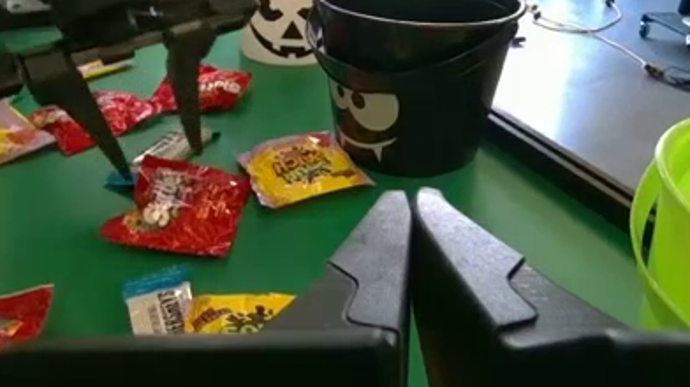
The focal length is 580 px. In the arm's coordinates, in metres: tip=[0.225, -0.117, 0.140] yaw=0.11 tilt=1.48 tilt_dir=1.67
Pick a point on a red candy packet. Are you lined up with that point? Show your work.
Red candy packet: at (192, 196)
Where the gripper would land if lowered vertically: below the picture
Offset right in the picture ≈ -0.107 m
Offset up in the picture ≈ 0.210 m
Picture right, in the arm's axes = (cos(yaw), sin(yaw)) = (cos(0.11), sin(0.11)) = (0.994, 0.110)
Picture up, in the arm's axes = (-sin(yaw), cos(yaw)) = (-0.110, 0.994)
Move = offset right × picture right + offset up × picture up = -0.107 × (0.994, 0.110) + 0.210 × (-0.110, 0.994) = (-0.129, 0.197) m
Goal = tip + move = (0.225, -0.117) + (-0.129, 0.197) = (0.096, 0.080) m
Length of the move = √((-0.129)² + 0.197²) = 0.235 m
Lined up (within 0.02 m)? 0.235 ≥ 0.02, so no
